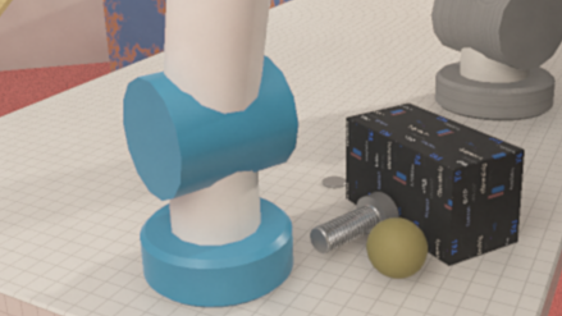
Q1. Along the viewing direction, how far away is the box at <438, 178>, in centimetres? A rough figure will do. Say it as you would aloud.
A1. Forty-nine centimetres

Q2. Checking: how far is the bolt at <353, 223> from my camera right now, in centimetres? A rough figure will do. Say it as you would aloud.
A2. Fifty-two centimetres

Q3. For this image, determine the depth of the ball at <397, 248>. In centimetres, please. A rough figure will do. Say it as you would aloud.
A3. Forty-seven centimetres

Q4. I'd like to know how much farther the spot at <291, 69> is than the spot at <461, 236> from where the camera is. In centimetres, please. A rough figure will do. Say it as you would aloud.
A4. Forty-seven centimetres

Q5. What's the depth to the spot at <245, 97>, in centimetres? A rough figure will do. Say it as you would aloud.
A5. Forty-three centimetres

Q6. Check whether the distance from the camera to the spot at <145, 142> is below 24 centimetres. (yes/no)
A6. No

